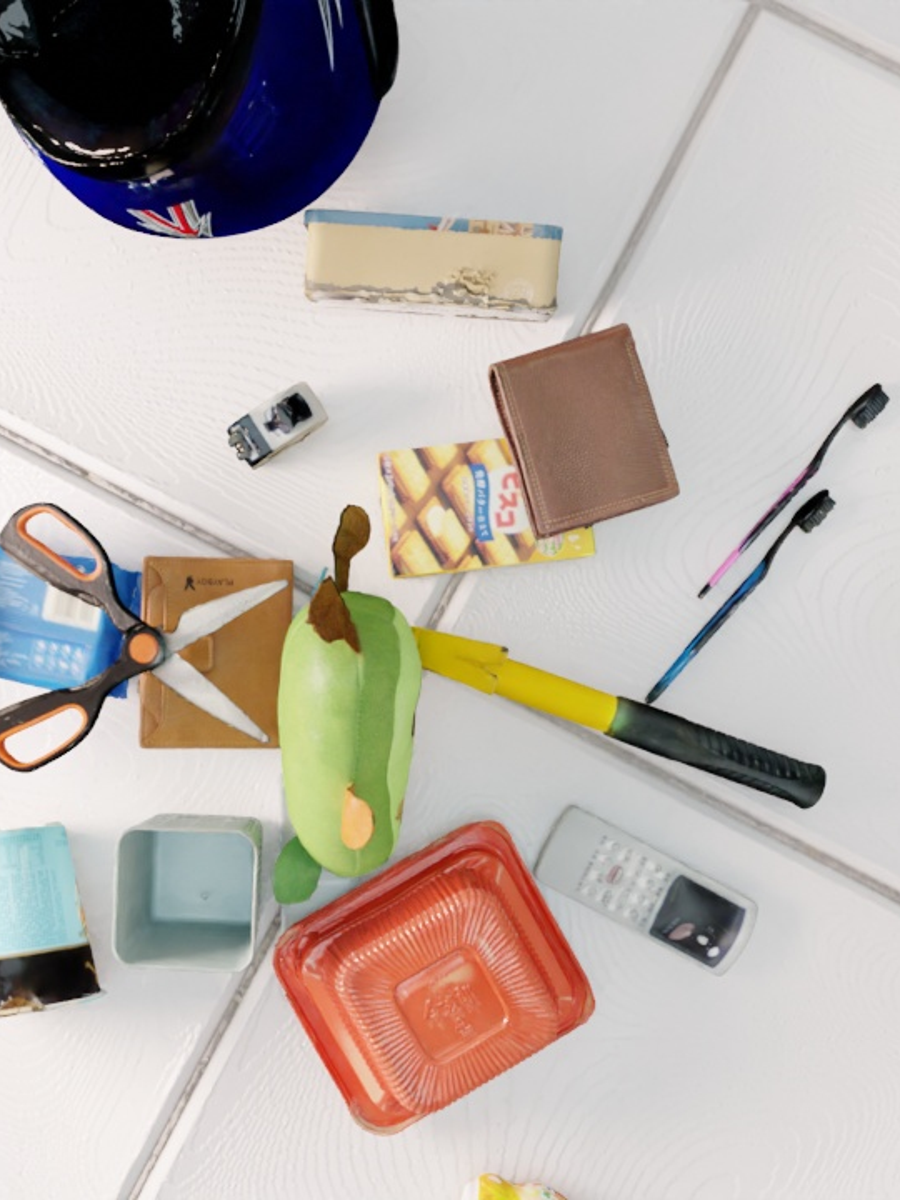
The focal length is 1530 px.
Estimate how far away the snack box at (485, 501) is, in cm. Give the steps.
Opposite edges: (388, 552), (592, 527)
True size ≈ 13.9 cm
Size in the image = √((592 − 388)² + (552 − 527)²) = 206 px
Distance = focal length × true size ÷ size in the image = 1530 × 13.9 ÷ 206 = 103.2 cm
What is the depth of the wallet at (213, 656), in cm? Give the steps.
Opposite edges: (216, 558), (216, 748)
True size ≈ 12.8 cm
Size in the image = 748 − 558 = 190 px
Distance = focal length × true size ÷ size in the image = 1530 × 12.8 ÷ 190 = 103.1 cm
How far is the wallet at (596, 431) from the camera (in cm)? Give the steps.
Opposite edges: (555, 344), (610, 519)
True size ≈ 12.0 cm
Size in the image = √((610 − 555)² + (519 − 344)²) = 183 px
Distance = focal length × true size ÷ size in the image = 1530 × 12.0 ÷ 183 = 100.3 cm
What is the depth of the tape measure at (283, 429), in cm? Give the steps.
Opposite edges: (235, 452), (319, 399)
True size ≈ 6.7 cm
Size in the image = √((319 − 235)² + (452 − 399)²) = 99 px
Distance = focal length × true size ÷ size in the image = 1530 × 6.7 ÷ 99 = 103.5 cm
